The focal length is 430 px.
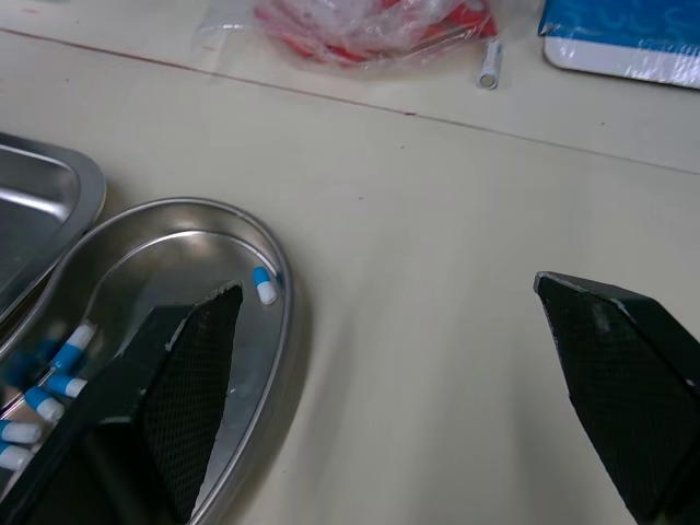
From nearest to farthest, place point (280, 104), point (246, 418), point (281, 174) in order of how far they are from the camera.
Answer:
point (246, 418), point (281, 174), point (280, 104)

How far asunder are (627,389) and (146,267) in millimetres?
205

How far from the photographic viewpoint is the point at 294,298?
185 millimetres

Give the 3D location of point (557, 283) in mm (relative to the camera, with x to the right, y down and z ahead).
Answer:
(45, 5, 94)

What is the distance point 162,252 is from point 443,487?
16.6 cm

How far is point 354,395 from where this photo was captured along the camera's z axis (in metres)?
0.174

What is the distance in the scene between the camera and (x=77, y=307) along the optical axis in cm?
19.2

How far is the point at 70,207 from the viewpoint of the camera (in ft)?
0.745

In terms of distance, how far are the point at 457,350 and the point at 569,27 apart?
0.849 ft

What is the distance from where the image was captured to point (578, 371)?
0.086m

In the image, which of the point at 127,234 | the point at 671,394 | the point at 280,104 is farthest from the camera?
the point at 280,104

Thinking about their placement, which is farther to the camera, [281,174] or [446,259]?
[281,174]

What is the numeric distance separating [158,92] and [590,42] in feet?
1.025

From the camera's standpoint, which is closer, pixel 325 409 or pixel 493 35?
pixel 325 409

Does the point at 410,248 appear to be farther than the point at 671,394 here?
Yes

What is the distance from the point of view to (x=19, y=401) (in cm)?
17.1

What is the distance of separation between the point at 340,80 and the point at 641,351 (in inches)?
11.43

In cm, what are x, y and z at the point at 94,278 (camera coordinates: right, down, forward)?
(-12.3, 0.7, 20.1)

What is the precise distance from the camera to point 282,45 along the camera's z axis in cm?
34.1

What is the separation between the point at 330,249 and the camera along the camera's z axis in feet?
0.716

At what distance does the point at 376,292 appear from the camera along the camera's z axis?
0.667 feet

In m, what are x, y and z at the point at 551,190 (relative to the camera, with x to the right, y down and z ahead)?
(0.116, -0.042, 0.246)

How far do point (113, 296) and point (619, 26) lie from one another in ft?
1.196
